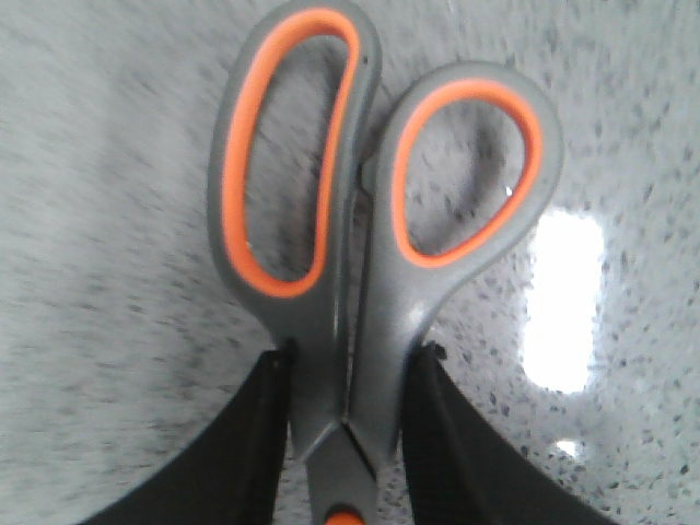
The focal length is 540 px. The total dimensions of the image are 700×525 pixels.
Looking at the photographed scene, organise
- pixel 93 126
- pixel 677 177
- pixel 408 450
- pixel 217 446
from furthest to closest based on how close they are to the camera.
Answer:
pixel 93 126
pixel 677 177
pixel 408 450
pixel 217 446

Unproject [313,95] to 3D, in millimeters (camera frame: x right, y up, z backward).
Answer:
(-11, 42, -157)

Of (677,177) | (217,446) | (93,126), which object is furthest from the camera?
(93,126)

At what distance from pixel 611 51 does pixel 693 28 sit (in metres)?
0.022

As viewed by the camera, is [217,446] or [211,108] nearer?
[217,446]

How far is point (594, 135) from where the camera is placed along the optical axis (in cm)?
14.7

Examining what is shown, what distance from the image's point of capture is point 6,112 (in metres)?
0.168

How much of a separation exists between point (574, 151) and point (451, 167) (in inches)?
1.31

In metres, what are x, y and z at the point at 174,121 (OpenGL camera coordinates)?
(-0.053, 0.035, -0.162)

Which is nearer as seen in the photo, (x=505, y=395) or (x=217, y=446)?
(x=217, y=446)

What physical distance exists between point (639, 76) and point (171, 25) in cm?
13.4

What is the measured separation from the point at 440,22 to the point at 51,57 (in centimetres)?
11.8

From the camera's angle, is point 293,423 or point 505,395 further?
point 505,395

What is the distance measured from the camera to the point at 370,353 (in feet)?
0.372

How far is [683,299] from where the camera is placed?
143 millimetres

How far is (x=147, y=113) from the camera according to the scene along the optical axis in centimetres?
16.3

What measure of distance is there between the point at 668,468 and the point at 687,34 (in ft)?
0.377

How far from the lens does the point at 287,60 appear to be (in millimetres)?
158

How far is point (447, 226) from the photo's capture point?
0.496 feet

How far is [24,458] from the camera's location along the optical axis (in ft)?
0.540

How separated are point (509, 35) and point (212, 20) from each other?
0.086 meters

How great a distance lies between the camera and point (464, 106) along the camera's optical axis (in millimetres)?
152

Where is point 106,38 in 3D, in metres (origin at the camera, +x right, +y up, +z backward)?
(-0.074, 0.061, -0.165)
